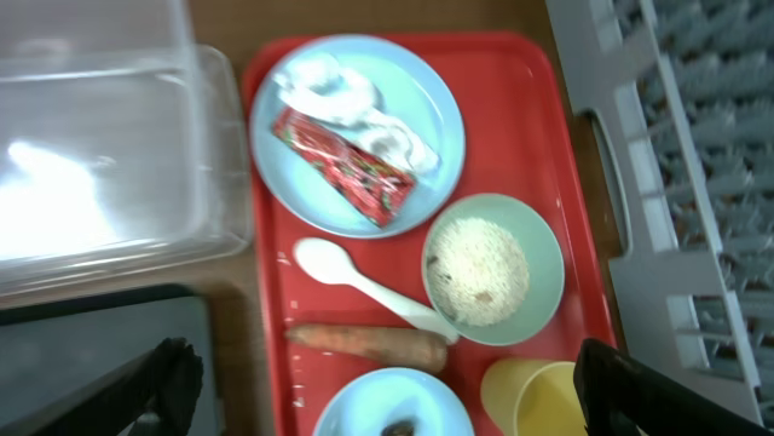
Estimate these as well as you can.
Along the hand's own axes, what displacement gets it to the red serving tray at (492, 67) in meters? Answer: The move is 0.106 m to the right, 0.036 m up and 0.351 m forward.
